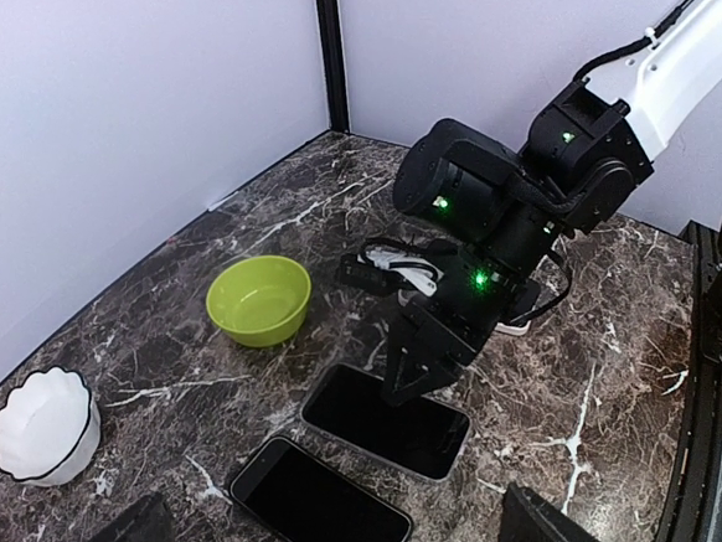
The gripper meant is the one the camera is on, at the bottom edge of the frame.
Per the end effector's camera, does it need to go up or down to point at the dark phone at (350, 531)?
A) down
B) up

A

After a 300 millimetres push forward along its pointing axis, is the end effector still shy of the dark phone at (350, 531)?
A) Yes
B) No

B

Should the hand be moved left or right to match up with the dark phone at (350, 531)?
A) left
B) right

B

